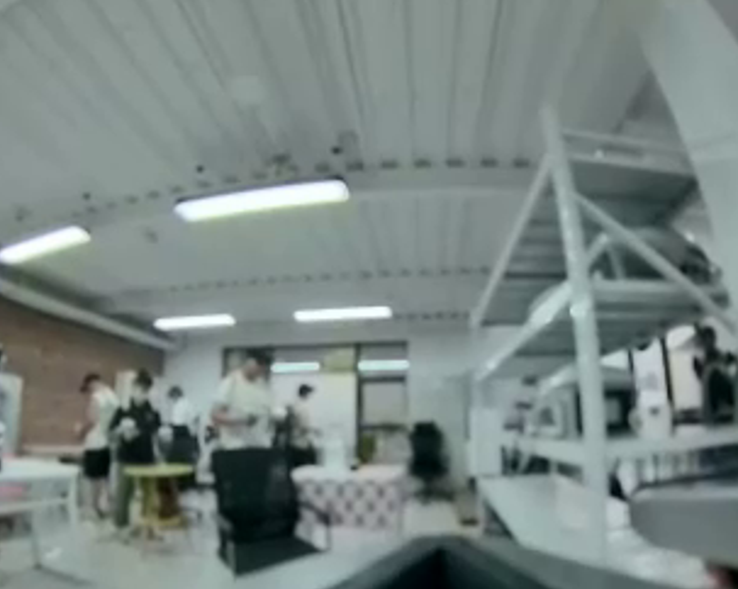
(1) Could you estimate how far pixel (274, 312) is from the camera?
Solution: Approximately 476.4 centimeters.
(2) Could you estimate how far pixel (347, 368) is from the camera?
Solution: Approximately 463.7 centimeters.
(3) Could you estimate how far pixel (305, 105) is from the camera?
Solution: Approximately 210.9 centimeters.
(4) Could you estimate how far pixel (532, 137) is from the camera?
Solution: Approximately 221.1 centimeters.
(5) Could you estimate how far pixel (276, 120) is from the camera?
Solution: Approximately 221.7 centimeters.
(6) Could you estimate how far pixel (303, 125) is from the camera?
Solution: Approximately 225.4 centimeters.
